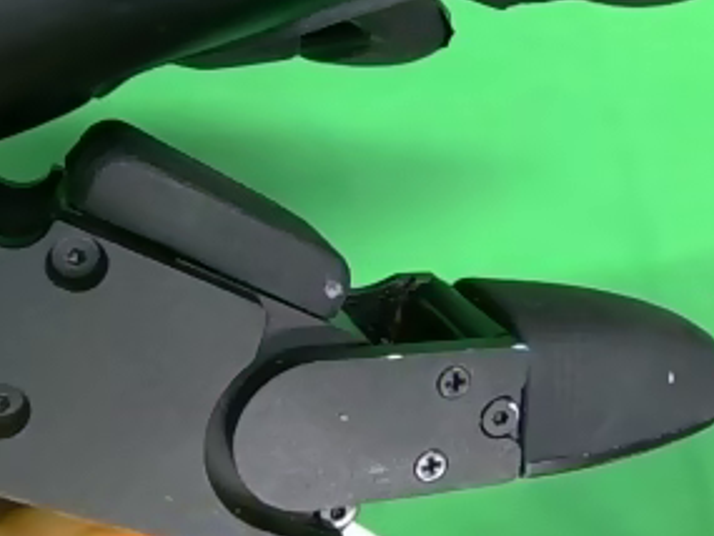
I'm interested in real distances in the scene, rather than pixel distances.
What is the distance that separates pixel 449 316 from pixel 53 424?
0.04 m

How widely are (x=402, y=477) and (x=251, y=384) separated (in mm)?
19

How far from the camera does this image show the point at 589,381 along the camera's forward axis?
111 millimetres

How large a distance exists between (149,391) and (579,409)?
0.05 meters

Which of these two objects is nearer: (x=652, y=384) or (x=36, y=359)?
(x=36, y=359)

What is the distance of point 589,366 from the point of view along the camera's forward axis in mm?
110

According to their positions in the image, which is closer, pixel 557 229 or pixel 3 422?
pixel 3 422

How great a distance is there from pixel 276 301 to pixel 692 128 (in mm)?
273

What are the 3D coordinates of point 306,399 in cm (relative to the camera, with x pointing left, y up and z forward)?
(0.5, -1.3, 10.2)

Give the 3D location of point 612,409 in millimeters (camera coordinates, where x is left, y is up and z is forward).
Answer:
(-30, -17, 113)

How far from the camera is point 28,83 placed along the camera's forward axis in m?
0.07

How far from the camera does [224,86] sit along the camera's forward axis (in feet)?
0.91

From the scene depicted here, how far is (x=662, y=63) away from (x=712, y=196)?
52 millimetres

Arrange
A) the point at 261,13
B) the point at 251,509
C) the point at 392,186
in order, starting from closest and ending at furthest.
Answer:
the point at 261,13 < the point at 251,509 < the point at 392,186

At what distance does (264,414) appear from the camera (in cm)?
10.1

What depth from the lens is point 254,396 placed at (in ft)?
0.33

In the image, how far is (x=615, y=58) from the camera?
32.7 centimetres

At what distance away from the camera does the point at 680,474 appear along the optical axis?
1.078ft

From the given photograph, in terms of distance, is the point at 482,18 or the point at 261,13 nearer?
the point at 261,13

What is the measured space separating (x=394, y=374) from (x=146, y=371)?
0.079ft

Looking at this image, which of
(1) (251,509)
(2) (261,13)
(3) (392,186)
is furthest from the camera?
(3) (392,186)

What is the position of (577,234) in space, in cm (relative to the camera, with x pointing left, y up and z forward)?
(-7.3, 1.1, 31.8)

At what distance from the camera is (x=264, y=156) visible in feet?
0.92
